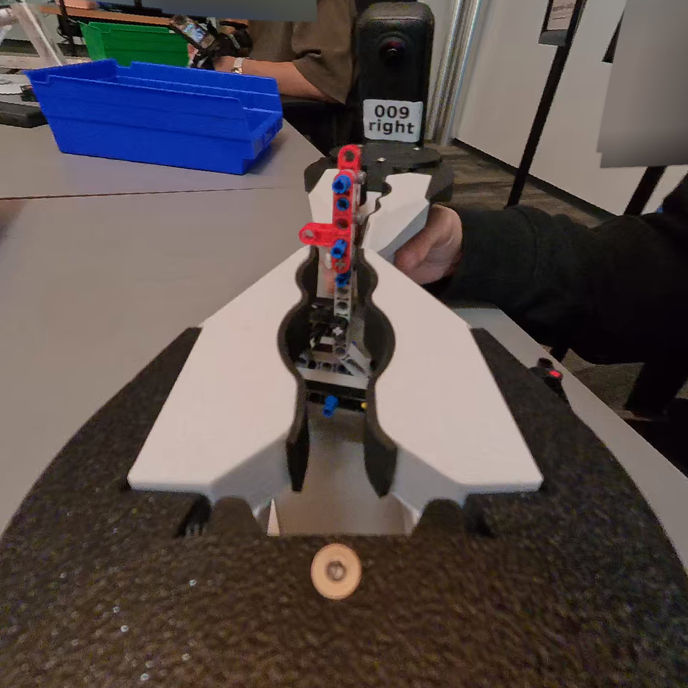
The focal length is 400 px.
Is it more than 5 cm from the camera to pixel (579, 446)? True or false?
true
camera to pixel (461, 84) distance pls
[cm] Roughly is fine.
325 cm or so.
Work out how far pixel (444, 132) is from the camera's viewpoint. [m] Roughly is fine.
Pixel (444, 132) sits about 3.47 m away.
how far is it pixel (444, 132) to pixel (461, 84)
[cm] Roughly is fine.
Looks like 40 cm.
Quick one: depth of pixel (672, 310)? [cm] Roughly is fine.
Roughly 34 cm.
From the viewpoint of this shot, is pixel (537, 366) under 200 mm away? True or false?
false
